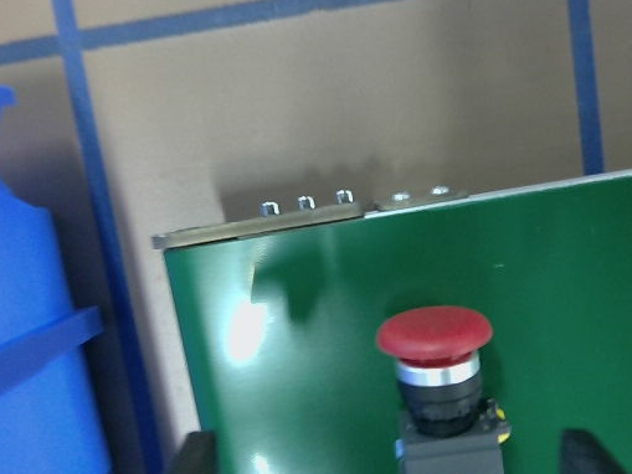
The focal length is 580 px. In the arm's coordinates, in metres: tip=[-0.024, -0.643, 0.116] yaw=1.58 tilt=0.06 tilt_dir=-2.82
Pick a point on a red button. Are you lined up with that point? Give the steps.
Red button: at (427, 336)
Where the gripper would land: (386, 376)
Error right in the picture: about 0.015 m
Error up in the picture: about 0.018 m
Picture right, in the arm's axes = (cos(yaw), sin(yaw)) = (cos(1.58), sin(1.58)) = (-0.009, 1.000)
Picture up, in the arm's axes = (-sin(yaw), cos(yaw)) = (-1.000, -0.009)
Move = error right * picture right + error up * picture up = 0.015 * (-0.009, 1.000) + 0.018 * (-1.000, -0.009) = (-0.018, 0.015) m
New position = tip + move = (-0.024, -0.643) + (-0.018, 0.015) = (-0.042, -0.628) m
Length of the move = sqrt((-0.018)^2 + 0.015^2) = 0.023 m
Lined up (within 0.02 m)? 0.023 >= 0.02, so no
